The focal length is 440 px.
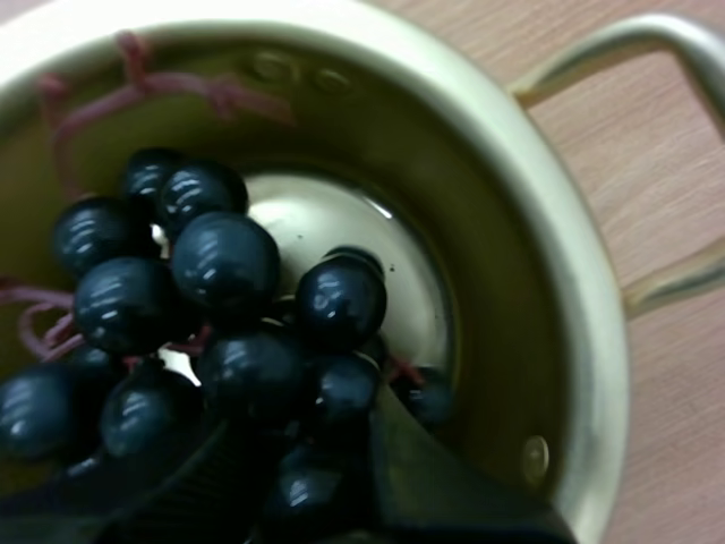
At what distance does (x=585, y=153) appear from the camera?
15.5cm

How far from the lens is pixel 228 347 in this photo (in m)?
0.094

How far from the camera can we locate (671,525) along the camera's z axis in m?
0.155

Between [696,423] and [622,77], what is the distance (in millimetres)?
126

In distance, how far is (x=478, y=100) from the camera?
0.087 meters

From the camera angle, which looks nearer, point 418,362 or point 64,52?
point 64,52

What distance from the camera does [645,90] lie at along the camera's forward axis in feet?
0.507

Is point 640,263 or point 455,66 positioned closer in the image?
point 455,66

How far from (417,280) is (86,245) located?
0.098 m

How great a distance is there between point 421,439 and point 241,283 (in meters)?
0.048

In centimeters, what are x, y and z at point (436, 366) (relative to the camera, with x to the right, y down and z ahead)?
(2.5, 3.1, 15.3)

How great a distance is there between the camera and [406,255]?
0.153m

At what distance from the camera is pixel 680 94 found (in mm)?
155

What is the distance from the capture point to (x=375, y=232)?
15.3cm

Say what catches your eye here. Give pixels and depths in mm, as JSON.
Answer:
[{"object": "grapes", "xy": [227, 266], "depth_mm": 90}]

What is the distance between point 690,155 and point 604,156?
0.102ft

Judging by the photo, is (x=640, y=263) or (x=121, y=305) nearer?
(x=121, y=305)

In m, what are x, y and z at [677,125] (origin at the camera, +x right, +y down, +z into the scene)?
(0.111, -0.054, 0.155)
